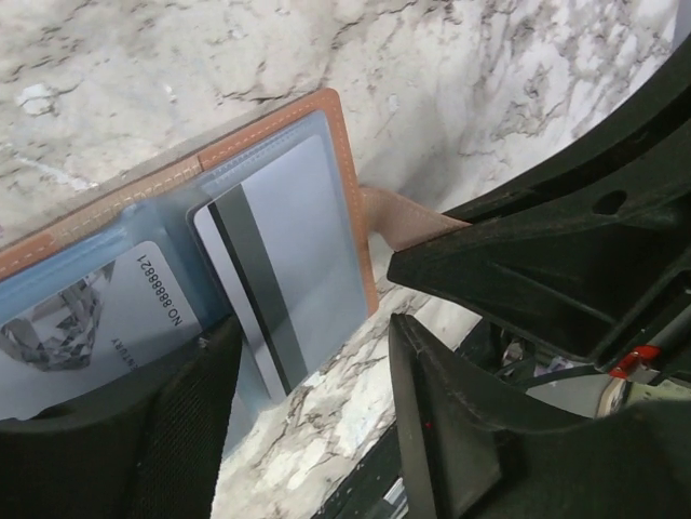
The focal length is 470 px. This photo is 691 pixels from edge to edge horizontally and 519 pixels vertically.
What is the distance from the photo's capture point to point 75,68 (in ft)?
0.368

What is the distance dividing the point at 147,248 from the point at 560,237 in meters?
0.126

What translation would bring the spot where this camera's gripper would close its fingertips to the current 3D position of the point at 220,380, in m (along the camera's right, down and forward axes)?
(-0.023, 0.011, -0.026)

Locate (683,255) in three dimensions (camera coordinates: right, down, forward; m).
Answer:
(0.095, -0.001, 0.131)

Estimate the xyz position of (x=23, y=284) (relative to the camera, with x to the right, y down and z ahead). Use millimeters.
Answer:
(-78, 6, 111)

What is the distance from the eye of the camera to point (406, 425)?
125 millimetres

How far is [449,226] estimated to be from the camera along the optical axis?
172 mm

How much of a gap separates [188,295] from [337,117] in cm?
8.3

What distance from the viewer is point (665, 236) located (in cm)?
13.6

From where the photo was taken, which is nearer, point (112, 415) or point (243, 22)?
point (112, 415)

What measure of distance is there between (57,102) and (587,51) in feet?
1.095

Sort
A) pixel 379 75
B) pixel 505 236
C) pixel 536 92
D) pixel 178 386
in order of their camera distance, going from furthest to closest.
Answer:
pixel 536 92, pixel 379 75, pixel 505 236, pixel 178 386

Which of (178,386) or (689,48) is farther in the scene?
(689,48)

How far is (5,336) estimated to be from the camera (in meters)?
0.110

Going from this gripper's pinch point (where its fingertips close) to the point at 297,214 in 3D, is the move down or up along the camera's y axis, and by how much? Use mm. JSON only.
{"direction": "up", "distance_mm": 36}

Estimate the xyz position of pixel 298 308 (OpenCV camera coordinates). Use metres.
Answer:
(-0.018, 0.018, 0.174)

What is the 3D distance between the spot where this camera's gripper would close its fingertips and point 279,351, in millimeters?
31

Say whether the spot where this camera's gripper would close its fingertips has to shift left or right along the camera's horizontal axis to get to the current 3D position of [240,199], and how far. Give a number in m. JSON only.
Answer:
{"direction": "left", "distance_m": 0.023}

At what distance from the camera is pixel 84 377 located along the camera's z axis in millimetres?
124

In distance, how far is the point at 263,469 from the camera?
198 mm

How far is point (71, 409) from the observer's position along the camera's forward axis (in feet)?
0.247

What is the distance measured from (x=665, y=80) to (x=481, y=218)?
68mm

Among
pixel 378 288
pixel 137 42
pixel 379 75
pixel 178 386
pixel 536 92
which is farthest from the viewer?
pixel 536 92

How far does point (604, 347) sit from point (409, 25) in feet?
0.472

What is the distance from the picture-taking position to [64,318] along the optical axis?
11.8 centimetres

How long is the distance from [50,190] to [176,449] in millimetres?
72

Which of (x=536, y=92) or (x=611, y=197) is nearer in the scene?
(x=611, y=197)
